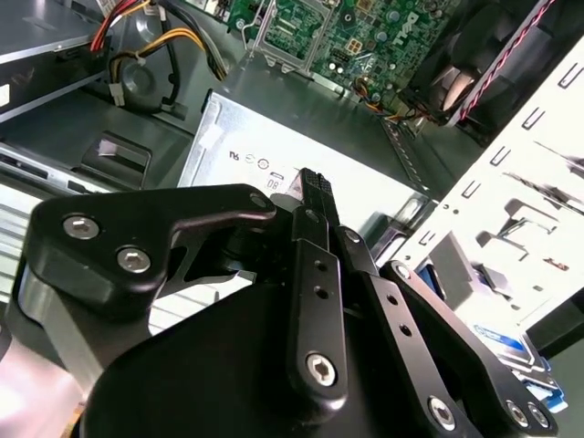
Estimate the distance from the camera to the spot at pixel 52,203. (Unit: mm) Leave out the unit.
74
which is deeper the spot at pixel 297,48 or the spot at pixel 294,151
spot at pixel 297,48
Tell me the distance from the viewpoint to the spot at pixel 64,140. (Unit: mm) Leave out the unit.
268
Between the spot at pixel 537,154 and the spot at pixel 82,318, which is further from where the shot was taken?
spot at pixel 537,154
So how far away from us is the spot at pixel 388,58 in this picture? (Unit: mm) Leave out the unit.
303
